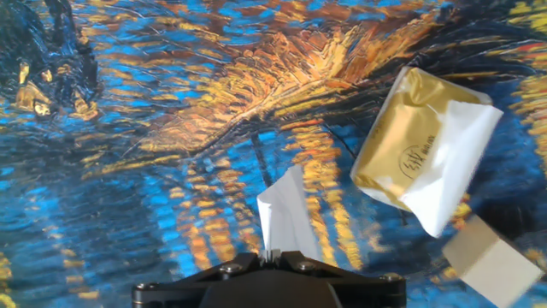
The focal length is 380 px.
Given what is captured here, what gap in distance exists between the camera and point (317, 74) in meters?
0.40

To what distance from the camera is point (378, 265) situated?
1.490ft

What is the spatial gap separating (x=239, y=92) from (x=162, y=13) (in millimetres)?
113

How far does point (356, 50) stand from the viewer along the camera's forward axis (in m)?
0.39

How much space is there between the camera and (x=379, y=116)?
39.2 cm

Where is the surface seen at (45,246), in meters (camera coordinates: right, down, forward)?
(-0.290, 0.121, 0.488)

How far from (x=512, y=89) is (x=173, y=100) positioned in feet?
1.16

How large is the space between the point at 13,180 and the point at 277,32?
1.190 feet

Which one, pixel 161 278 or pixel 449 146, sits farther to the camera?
pixel 161 278

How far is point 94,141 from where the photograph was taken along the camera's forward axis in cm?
44.7

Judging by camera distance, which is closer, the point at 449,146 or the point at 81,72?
the point at 449,146

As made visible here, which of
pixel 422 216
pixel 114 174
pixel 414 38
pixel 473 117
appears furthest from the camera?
pixel 114 174

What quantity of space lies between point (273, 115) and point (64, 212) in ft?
0.93

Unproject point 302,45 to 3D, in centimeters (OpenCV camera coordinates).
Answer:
(2.7, -10.8, 39.9)

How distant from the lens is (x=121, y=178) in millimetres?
456

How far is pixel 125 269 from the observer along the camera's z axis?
48.6 cm

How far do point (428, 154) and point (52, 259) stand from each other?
0.47 m

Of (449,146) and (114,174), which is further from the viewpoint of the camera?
(114,174)

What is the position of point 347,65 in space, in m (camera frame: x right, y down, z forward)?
(0.073, -0.087, 0.398)

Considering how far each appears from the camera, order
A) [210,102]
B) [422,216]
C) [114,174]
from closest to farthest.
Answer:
1. [422,216]
2. [210,102]
3. [114,174]

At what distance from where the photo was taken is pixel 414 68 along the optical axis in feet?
1.18

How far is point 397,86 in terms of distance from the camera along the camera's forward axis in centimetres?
36.9

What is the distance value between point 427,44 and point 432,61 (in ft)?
0.06
